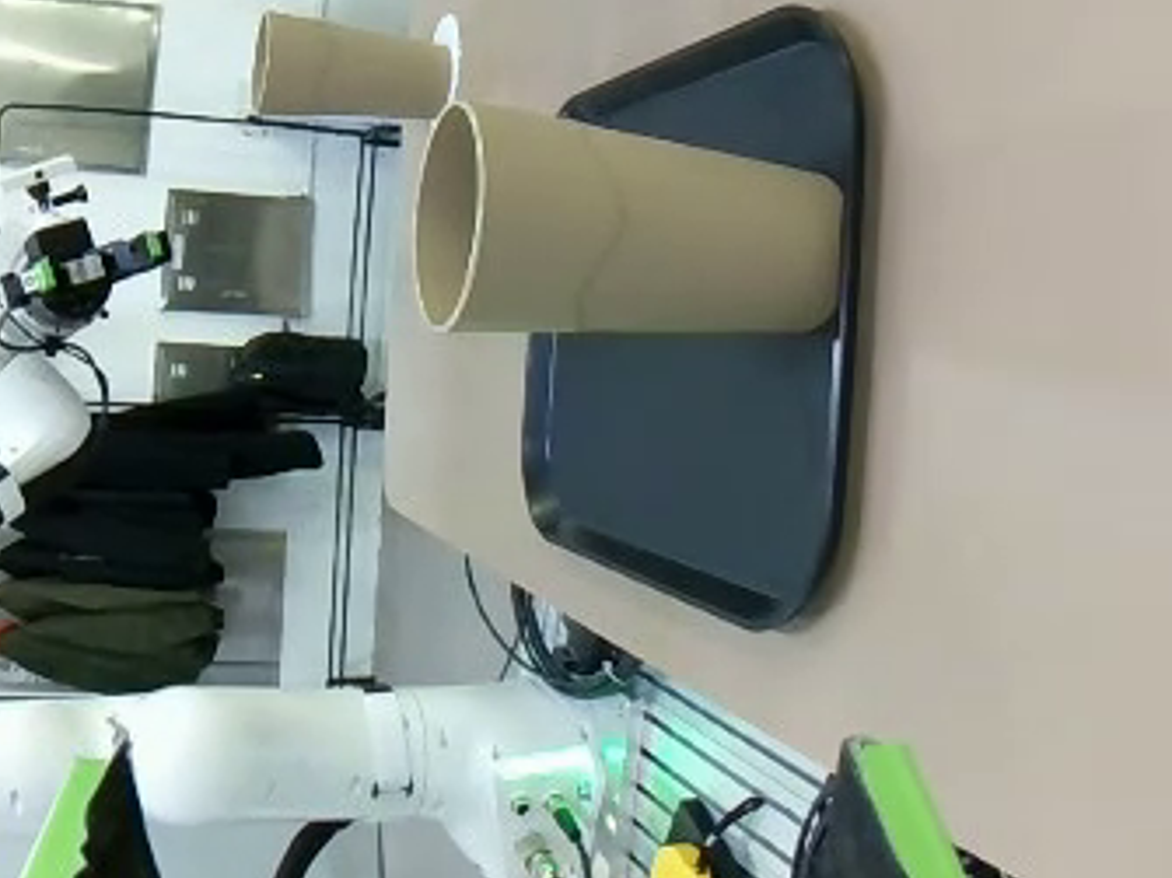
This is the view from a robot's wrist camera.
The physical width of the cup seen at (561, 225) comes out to 0.072 m.
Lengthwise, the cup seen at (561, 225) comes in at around 0.168 m.
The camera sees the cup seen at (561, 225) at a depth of 0.432 m.
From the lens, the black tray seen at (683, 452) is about 0.613 m away.
